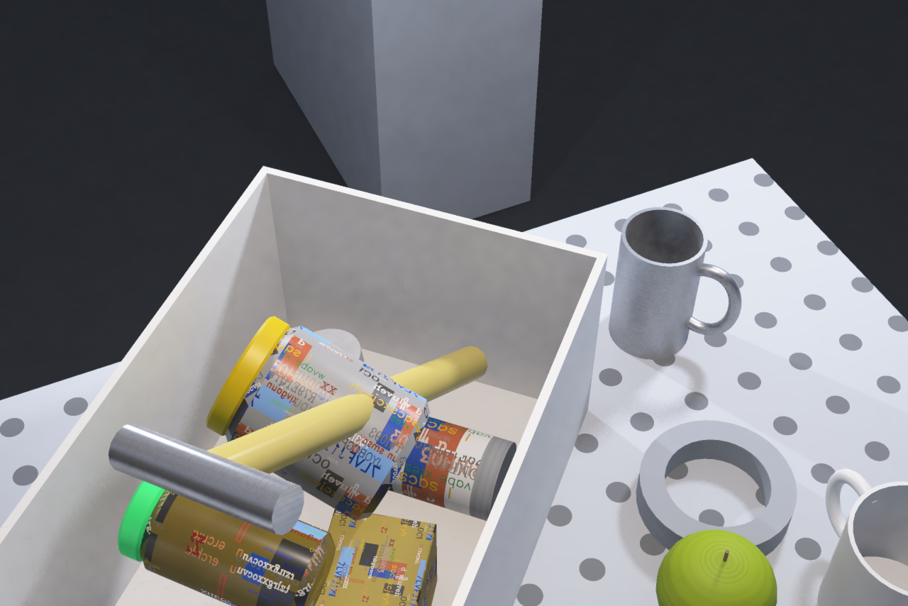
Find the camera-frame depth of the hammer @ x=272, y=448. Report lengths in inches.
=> 27.4 inches
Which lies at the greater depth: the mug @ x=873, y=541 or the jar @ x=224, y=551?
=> the mug
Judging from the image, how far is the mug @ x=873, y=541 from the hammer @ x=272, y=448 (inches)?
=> 17.3 inches
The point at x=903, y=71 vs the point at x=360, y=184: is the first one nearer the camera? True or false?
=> false
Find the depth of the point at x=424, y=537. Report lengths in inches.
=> 32.2 inches
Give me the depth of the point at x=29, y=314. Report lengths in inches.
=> 87.3 inches
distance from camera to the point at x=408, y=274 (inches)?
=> 37.0 inches
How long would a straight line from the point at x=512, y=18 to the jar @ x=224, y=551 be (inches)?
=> 59.3 inches
